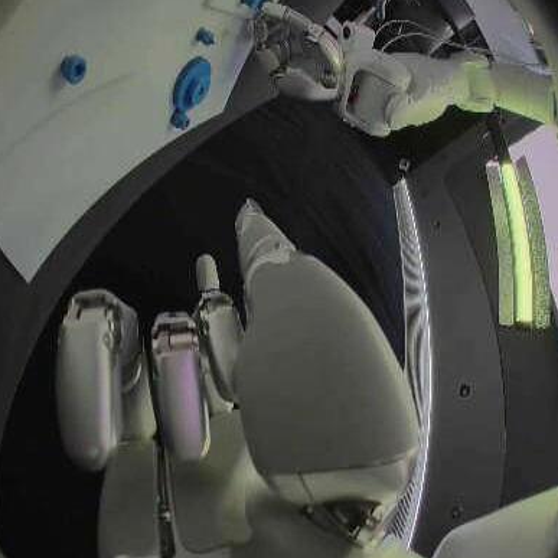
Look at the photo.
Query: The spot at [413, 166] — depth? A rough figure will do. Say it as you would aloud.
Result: Two thousand ninety-eight millimetres
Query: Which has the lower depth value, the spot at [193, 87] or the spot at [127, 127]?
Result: The spot at [127, 127]
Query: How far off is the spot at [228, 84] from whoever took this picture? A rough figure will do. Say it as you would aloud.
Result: Two hundred seventy-six millimetres
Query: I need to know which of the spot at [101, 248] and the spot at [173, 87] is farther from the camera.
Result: The spot at [101, 248]
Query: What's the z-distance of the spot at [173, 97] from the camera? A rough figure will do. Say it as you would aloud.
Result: One hundred seventy-five millimetres
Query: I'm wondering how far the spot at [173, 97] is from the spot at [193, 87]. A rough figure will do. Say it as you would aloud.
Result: Twenty-six millimetres
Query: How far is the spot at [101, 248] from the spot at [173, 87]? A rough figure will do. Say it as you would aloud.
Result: Two hundred seven millimetres
